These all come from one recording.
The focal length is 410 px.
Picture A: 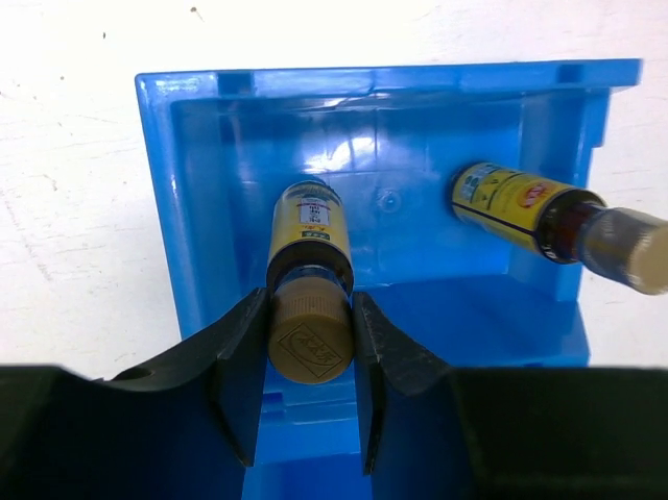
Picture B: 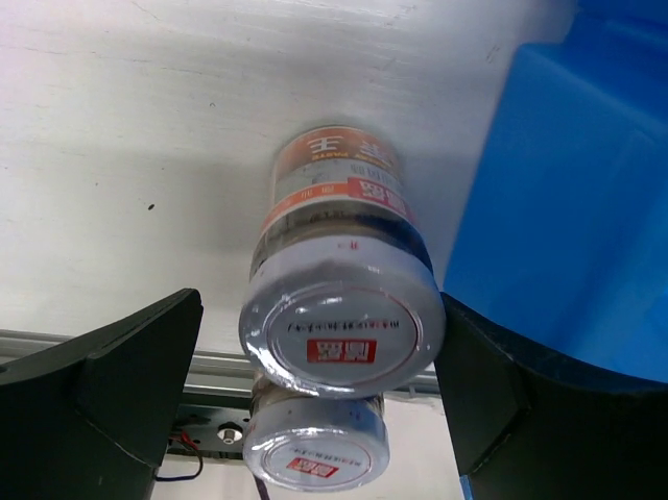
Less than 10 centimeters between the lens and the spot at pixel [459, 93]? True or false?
false
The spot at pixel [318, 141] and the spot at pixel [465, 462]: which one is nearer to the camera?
spot at pixel [465, 462]
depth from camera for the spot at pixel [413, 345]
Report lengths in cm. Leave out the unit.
12.1
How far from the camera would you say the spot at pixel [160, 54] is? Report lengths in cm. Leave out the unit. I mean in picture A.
24.3
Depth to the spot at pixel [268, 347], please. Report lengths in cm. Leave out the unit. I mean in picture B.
12.1
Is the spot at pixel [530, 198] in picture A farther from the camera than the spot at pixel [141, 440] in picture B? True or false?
true
